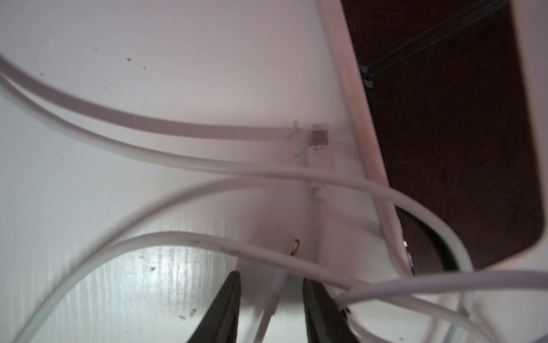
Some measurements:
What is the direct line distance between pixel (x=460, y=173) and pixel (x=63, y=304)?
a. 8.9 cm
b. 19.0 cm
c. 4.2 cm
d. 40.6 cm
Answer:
b. 19.0 cm
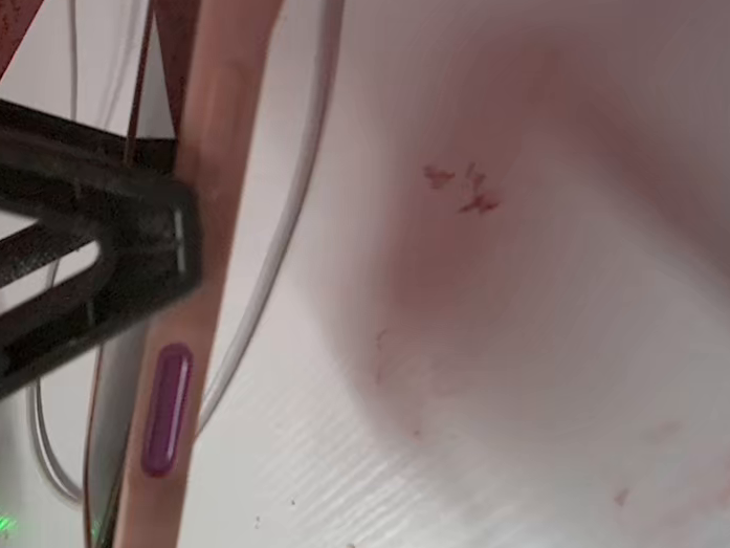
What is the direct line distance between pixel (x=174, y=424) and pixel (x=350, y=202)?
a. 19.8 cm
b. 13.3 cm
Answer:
b. 13.3 cm
